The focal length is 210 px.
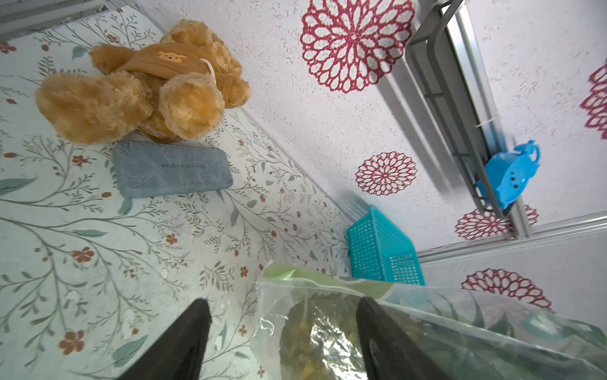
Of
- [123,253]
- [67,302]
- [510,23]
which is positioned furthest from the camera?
[510,23]

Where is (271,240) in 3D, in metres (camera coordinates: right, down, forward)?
(-0.035, 0.099, 0.435)

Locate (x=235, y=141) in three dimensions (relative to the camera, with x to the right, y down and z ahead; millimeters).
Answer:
(-117, -97, 468)

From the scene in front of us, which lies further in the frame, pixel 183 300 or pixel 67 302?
pixel 183 300

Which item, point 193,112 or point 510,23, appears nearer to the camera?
point 193,112

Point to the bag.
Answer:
[328,328]

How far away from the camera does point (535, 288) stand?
2.115 ft

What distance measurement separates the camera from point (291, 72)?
0.487m

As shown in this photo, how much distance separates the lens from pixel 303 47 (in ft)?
1.471

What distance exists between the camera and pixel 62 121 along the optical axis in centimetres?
20.5

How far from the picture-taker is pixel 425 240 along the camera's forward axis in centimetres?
80.7

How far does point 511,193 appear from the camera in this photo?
0.470 metres

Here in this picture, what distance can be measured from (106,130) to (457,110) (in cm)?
50.2

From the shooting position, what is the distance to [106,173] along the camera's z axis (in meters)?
0.276

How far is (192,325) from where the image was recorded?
79 millimetres

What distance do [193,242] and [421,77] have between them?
1.471ft

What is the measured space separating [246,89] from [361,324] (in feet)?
1.112

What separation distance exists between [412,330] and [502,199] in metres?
0.571
